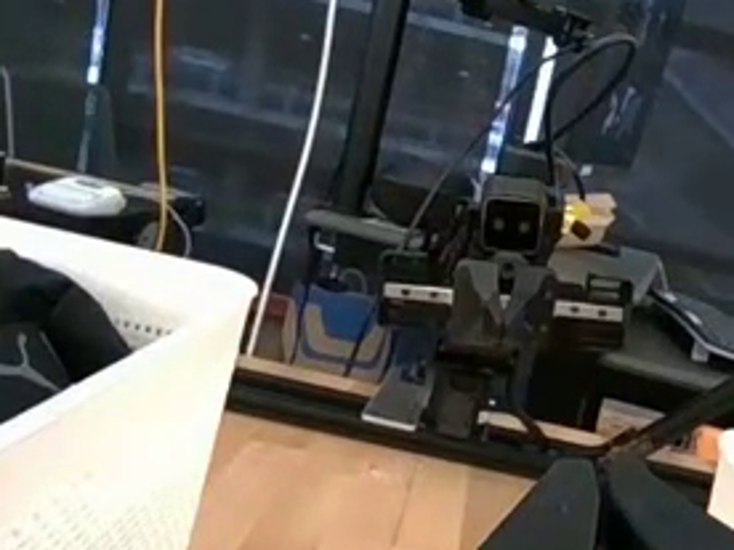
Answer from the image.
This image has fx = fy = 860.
Of the point at column 142, row 530 and the point at column 708, row 70, the more distant from the viewpoint is the point at column 708, row 70.
From the viewpoint of this photo, the point at column 184, row 174 is 3.30m away.
In this image, the depth of the point at column 131, row 126 is roughly 3.27m.
